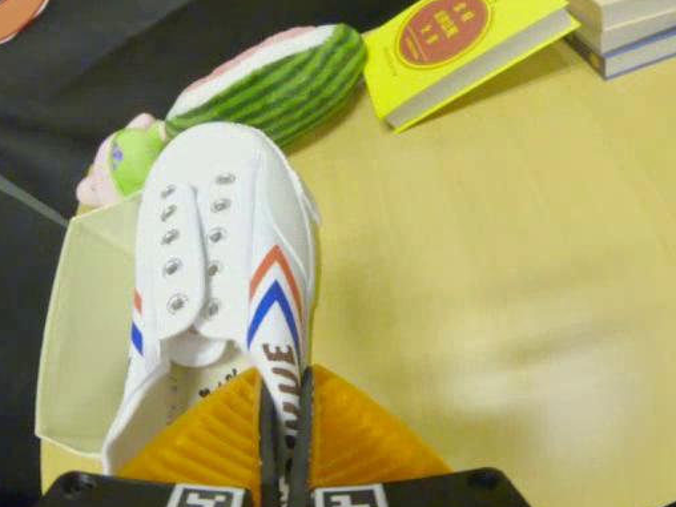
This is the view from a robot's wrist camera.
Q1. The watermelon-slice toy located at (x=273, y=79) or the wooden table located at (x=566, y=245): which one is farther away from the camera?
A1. The watermelon-slice toy

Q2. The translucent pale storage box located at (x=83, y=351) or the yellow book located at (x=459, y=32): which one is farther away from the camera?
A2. The yellow book

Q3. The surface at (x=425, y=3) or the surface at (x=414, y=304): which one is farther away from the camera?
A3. The surface at (x=425, y=3)

